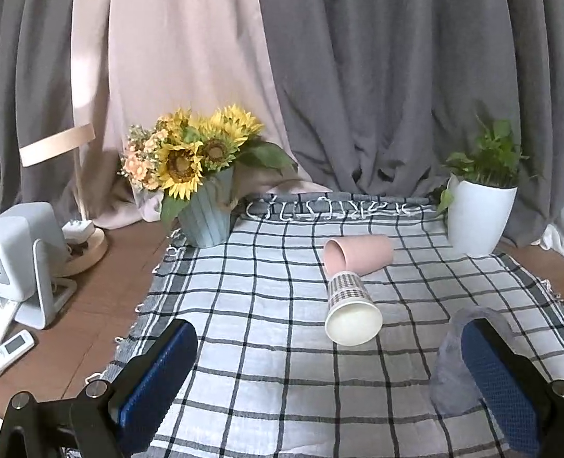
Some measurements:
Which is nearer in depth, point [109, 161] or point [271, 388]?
point [271, 388]
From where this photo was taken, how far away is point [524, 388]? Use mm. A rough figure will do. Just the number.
58
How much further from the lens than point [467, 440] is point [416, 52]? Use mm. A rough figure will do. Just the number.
269
